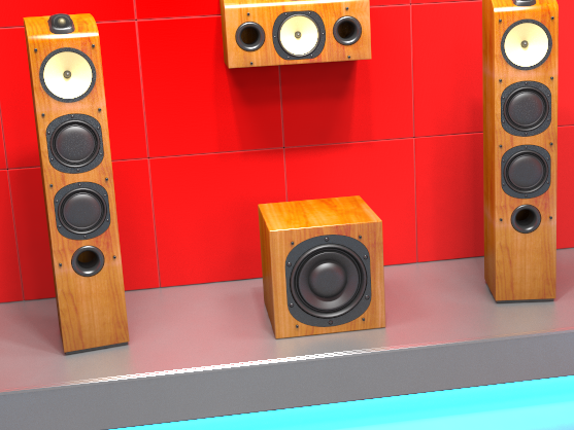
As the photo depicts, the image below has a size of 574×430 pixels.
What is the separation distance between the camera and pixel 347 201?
10.3 feet

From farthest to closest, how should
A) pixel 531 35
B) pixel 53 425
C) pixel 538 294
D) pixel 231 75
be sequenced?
pixel 231 75 → pixel 538 294 → pixel 531 35 → pixel 53 425

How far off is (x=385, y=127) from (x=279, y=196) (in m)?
0.48

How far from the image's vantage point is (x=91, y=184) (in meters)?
2.79

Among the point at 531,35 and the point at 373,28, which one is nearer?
the point at 531,35

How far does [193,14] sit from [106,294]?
105cm

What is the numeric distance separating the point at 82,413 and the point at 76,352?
0.84 feet

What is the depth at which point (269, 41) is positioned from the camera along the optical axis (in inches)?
121

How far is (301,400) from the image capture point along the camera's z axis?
279 centimetres

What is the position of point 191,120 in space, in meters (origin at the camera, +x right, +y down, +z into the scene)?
(-0.35, -0.34, 3.33)

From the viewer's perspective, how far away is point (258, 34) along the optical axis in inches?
121

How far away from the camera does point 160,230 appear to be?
342cm

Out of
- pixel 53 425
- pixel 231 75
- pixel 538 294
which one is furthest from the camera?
pixel 231 75

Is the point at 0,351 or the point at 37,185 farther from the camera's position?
the point at 37,185

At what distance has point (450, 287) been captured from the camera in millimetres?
3294

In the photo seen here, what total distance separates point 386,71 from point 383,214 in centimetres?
55

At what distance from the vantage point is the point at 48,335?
3068 mm

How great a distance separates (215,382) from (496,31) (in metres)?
1.40

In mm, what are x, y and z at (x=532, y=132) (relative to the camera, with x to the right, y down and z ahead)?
(798, -270, 2950)

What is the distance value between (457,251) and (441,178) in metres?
0.31

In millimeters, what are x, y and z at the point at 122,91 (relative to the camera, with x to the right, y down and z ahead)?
(-590, -445, 3269)

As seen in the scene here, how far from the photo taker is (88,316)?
2888mm

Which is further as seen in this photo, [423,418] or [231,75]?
[231,75]
